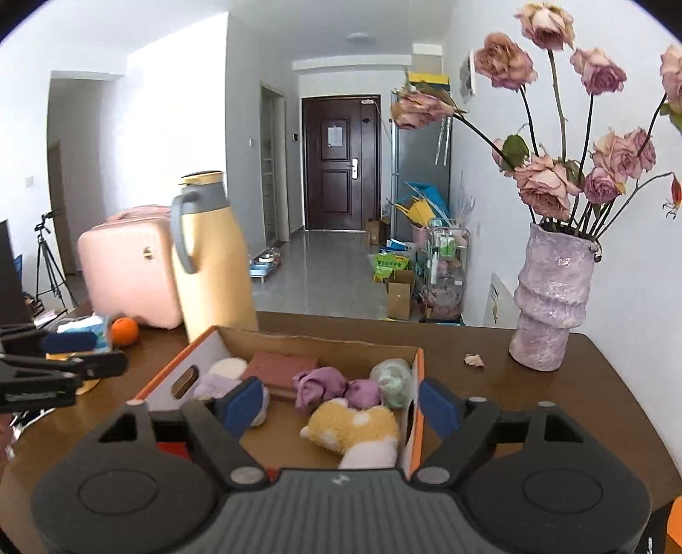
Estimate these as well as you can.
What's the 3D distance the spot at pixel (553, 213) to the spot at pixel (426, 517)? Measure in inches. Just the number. 13.4
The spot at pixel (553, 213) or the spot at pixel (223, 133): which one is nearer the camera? spot at pixel (553, 213)
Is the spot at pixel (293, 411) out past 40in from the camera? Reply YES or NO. NO.
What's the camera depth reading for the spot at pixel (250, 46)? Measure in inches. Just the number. 93.5
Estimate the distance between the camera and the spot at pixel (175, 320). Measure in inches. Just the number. 23.2
